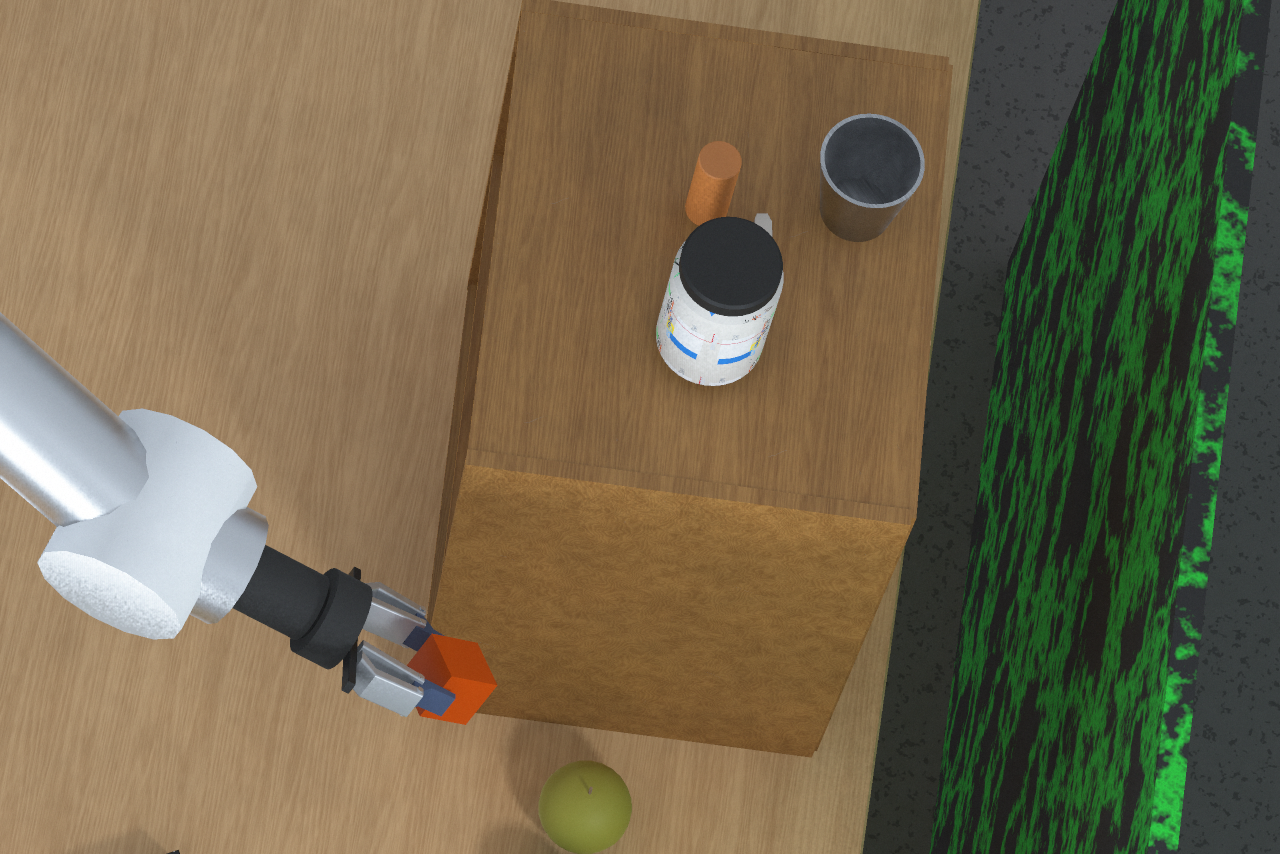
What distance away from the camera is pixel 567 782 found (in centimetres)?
375.9

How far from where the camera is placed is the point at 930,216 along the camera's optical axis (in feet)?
11.582

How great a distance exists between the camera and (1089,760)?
3720 mm

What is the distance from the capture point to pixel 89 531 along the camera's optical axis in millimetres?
3310

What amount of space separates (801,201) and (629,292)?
14.5 cm

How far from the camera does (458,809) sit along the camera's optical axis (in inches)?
149.81

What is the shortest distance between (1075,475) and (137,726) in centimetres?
81.8

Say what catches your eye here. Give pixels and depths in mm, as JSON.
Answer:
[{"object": "jar", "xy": [720, 301], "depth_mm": 3344}, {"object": "cup", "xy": [867, 175], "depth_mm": 3527}]

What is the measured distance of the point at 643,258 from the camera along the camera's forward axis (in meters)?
3.491

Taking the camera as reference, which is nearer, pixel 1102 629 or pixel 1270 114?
pixel 1102 629

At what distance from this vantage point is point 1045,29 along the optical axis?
4.993 meters

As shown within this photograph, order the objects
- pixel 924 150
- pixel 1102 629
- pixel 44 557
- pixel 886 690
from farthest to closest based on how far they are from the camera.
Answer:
pixel 886 690 → pixel 1102 629 → pixel 924 150 → pixel 44 557

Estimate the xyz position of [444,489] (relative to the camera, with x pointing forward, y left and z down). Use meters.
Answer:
(3.898, 0.153, 0.049)

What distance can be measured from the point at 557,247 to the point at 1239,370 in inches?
59.86

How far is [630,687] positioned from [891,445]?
1.307 feet

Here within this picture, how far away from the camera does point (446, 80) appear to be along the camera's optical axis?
405.7 centimetres

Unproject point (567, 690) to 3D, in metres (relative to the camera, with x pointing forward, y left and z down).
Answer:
(3.777, 0.055, 0.199)

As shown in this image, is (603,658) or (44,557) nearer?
(44,557)
